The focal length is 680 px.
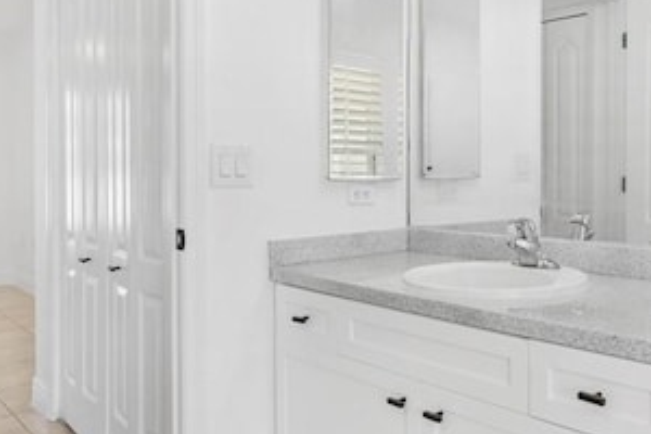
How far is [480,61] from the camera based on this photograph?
225 centimetres

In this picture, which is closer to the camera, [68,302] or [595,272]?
[595,272]

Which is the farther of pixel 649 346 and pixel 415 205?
pixel 415 205

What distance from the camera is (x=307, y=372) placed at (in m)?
1.98

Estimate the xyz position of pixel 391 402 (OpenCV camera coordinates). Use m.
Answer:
(0.17, 0.45, 1.65)

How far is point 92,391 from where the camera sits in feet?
9.59

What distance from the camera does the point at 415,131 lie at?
240cm

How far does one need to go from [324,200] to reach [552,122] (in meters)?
0.76

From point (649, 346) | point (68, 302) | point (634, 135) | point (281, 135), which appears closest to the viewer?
point (649, 346)

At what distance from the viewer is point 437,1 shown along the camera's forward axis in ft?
7.67

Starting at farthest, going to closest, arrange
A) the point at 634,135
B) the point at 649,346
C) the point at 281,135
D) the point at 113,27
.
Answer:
1. the point at 113,27
2. the point at 281,135
3. the point at 634,135
4. the point at 649,346

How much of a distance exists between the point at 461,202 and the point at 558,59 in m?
0.58

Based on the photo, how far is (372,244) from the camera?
7.64ft

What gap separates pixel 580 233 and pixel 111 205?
1.68 meters

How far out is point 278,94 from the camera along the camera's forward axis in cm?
210

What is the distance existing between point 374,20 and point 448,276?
934 millimetres

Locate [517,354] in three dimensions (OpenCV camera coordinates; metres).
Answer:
(0.39, 0.28, 1.35)

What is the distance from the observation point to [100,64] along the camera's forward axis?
2723 mm

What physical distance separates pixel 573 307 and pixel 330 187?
39.7 inches

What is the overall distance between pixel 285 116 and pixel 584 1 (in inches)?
37.3

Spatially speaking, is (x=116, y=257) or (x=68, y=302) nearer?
(x=116, y=257)

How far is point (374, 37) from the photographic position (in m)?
2.29

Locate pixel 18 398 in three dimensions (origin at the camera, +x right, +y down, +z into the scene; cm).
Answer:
(-147, 89, 367)
